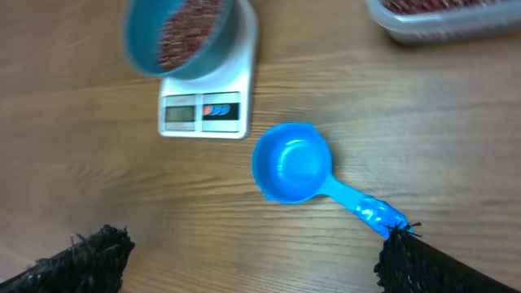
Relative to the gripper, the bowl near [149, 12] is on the left.
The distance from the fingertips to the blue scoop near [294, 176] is 231 mm.
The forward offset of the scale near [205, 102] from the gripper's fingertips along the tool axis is 300 mm.
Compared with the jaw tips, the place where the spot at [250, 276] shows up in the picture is lower.
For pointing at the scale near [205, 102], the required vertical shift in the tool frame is down.
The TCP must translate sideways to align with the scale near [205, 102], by 78 mm left.
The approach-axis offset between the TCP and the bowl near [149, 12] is 344 mm.
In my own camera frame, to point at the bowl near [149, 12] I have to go up.
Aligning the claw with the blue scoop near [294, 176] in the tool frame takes 43 mm right and 96 mm down.
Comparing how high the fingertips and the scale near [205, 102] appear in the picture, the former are lower.
